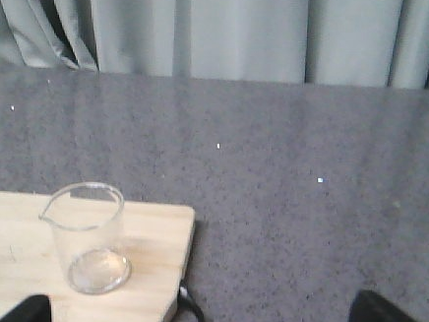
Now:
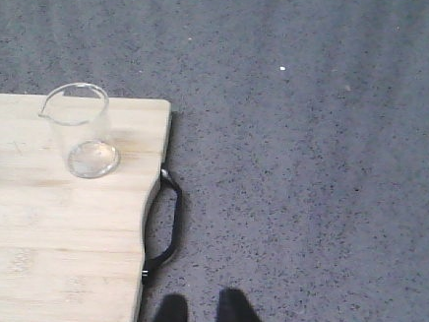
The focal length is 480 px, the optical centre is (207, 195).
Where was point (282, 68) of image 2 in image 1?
[320, 180]
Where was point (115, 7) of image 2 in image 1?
[142, 113]
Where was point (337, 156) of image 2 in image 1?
[394, 282]
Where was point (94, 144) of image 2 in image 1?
[102, 253]
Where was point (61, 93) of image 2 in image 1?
[69, 193]
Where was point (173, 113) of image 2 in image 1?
[197, 222]
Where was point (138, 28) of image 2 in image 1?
[163, 133]
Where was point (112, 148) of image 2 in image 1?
[123, 258]
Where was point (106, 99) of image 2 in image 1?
[121, 203]
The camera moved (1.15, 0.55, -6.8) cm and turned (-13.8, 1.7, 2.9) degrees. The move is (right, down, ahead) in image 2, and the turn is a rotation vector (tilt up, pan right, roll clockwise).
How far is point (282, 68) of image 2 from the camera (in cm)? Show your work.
Same point in image 1: (320, 180)
Lens distortion: small
With the camera's turn undone = (320, 180) rotated by (13.8, -1.7, -2.9) degrees = (305, 56)
Disparity in x = 305 - 282 = 23 px
Pixels from centre = 305 - 207 = 98 px
Depth = (focal length * move right - pixels from centre * move ahead) / disparity = (480 * 1.15 - 98 * (-6.8)) / 23 = (552 - (-666.4)) / 23 = 1218.4 / 23 = 53.0 cm
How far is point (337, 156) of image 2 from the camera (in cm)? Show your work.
Same point in image 1: (394, 282)
Lens distortion: small
With the camera's turn undone = (394, 282) rotated by (13.8, -1.7, -2.9) degrees = (377, 156)
Disparity in x = 377 - 337 = 40 px
Pixels from centre = 377 - 207 = 170 px
Depth = (focal length * move right - pixels from centre * move ahead) / disparity = (480 * 1.15 - 170 * (-6.8)) / 40 = (552 - (-1156)) / 40 = 1708 / 40 = 42.7 cm
